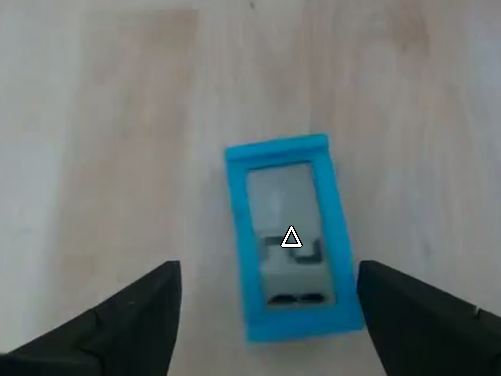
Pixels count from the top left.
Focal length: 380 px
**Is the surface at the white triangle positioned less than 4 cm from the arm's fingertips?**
yep

